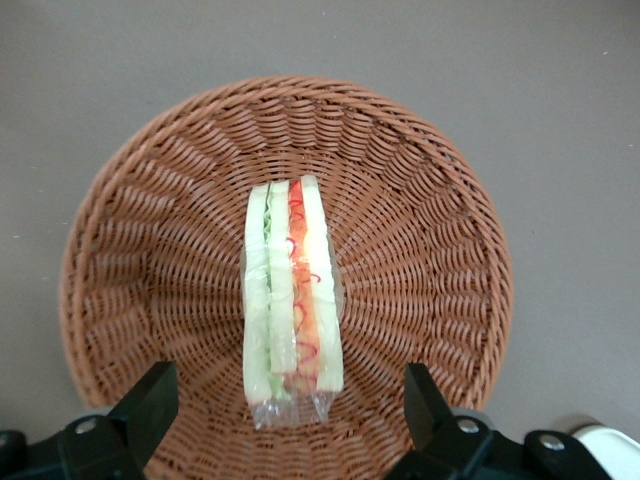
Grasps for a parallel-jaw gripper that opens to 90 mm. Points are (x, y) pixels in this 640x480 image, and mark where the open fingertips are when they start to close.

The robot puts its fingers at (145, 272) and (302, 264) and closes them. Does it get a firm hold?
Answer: No

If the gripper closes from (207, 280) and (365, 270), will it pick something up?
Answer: Yes

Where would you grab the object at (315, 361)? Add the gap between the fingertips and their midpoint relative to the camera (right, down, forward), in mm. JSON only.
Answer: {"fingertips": [[223, 295], [352, 287]], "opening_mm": 72, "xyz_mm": [-19, 26, 218]}

